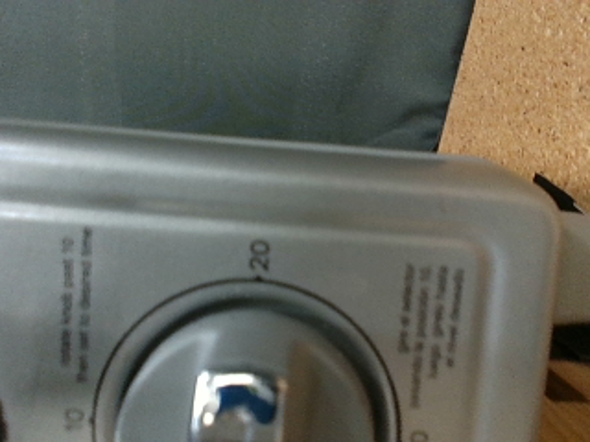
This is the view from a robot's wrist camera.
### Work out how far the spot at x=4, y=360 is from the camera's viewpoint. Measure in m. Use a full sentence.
The estimated depth of the spot at x=4, y=360 from the camera is 0.078 m.

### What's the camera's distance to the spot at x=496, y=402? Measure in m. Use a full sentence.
The spot at x=496, y=402 lies at roughly 0.081 m from the camera.

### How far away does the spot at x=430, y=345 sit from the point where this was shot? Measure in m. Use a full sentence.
From where the picture was taken, the spot at x=430, y=345 is about 0.079 m away.

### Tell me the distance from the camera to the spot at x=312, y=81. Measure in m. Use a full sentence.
Relative to the camera, the spot at x=312, y=81 sits at a depth of 0.340 m.

